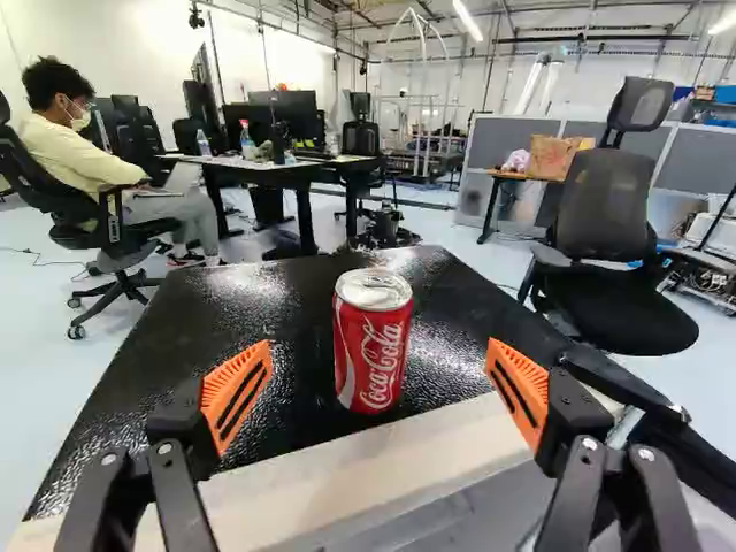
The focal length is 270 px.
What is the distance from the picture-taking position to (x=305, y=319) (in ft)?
1.07

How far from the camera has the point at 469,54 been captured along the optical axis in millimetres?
6141

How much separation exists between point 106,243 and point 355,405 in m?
1.66

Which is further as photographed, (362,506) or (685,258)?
(685,258)

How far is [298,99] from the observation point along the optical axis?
2051 millimetres

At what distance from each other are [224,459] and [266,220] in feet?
11.85

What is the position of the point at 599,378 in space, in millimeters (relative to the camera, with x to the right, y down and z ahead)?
(202, 82, 249)

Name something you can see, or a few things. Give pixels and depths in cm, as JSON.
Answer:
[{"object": "red can", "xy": [374, 328], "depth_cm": 18.0}, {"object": "black chair", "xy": [604, 212], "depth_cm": 116.0}]

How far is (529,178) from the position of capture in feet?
7.80

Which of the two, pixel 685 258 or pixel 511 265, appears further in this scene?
pixel 511 265

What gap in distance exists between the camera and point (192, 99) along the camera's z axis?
3993 millimetres

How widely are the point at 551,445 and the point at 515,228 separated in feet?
11.86

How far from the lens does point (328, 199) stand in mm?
4503

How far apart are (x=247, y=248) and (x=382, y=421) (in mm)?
2789

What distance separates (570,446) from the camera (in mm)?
104

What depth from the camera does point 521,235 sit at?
10.769 ft

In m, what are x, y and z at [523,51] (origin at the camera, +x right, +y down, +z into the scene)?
(3.168, -5.221, 5.874)

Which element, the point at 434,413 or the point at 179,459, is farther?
the point at 434,413
